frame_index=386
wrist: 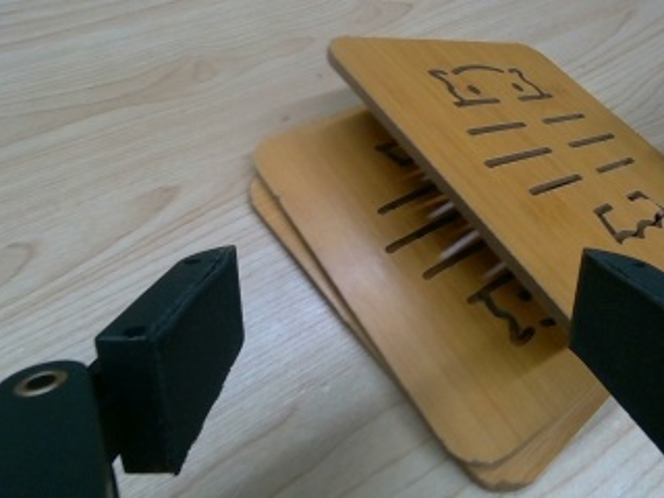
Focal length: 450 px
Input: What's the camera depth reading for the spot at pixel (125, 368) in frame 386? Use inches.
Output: 2.6 inches
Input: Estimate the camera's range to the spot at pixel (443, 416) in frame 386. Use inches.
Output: 5.1 inches
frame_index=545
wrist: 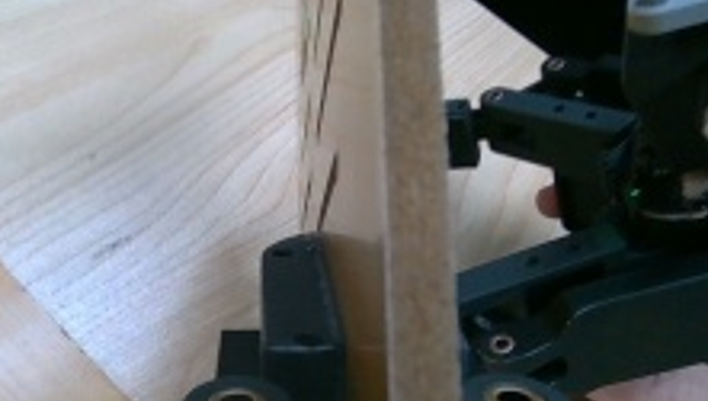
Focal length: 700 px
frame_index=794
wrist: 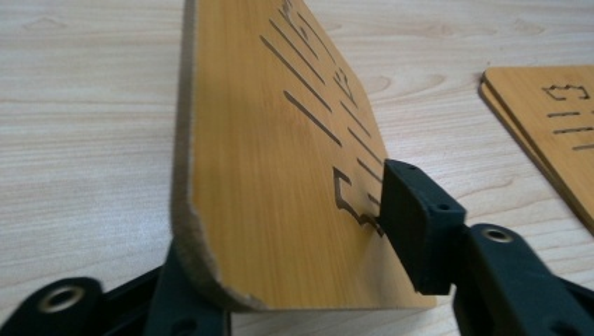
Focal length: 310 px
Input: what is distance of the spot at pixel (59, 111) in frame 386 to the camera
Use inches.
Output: 7.5 inches
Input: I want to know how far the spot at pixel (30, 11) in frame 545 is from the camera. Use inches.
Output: 9.5 inches
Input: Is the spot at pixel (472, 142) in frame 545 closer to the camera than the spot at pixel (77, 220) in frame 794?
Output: no
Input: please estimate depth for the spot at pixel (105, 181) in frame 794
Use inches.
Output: 5.6 inches
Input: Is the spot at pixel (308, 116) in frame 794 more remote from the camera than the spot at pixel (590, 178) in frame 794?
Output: no
